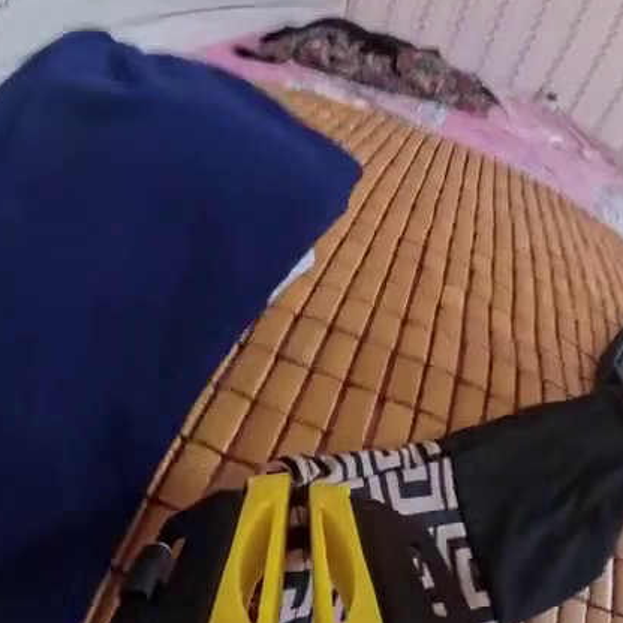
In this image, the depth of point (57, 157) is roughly 180 millimeters.
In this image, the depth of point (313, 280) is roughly 363 millimeters.
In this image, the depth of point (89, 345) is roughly 170 millimeters.
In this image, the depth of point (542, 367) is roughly 342 millimeters.
